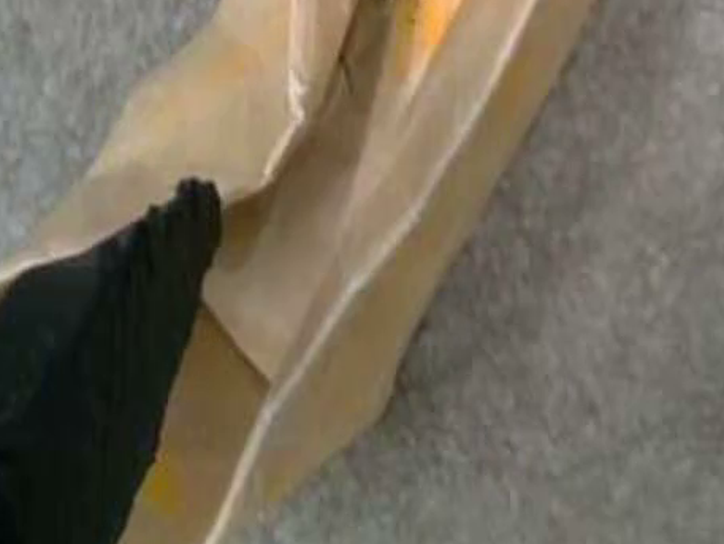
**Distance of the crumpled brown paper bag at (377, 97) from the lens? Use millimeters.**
180 mm

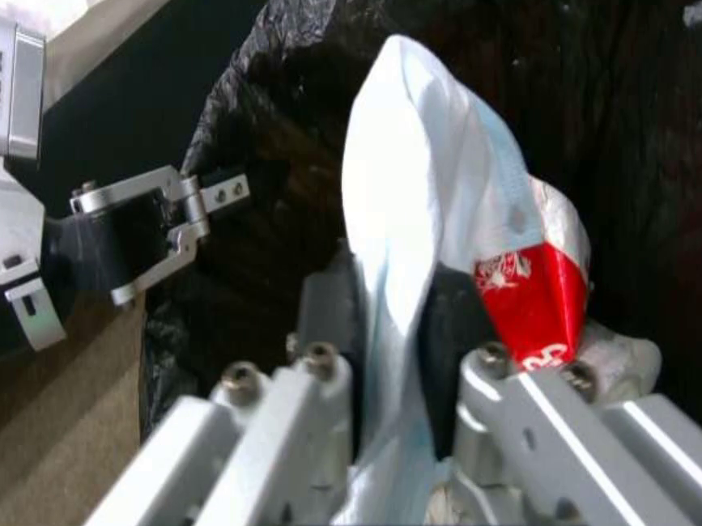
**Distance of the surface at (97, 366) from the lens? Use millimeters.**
760 mm

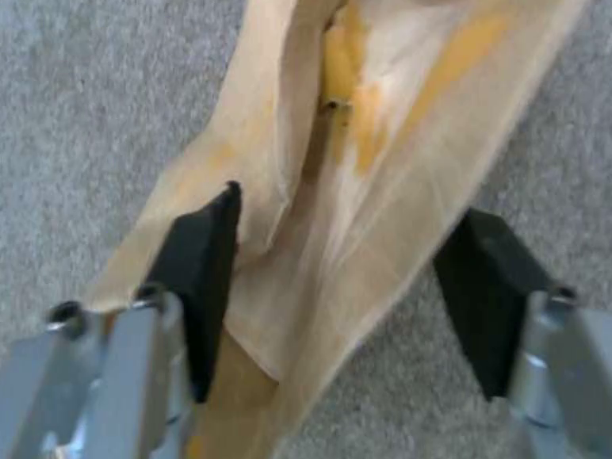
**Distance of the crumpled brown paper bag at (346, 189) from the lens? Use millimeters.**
136 mm

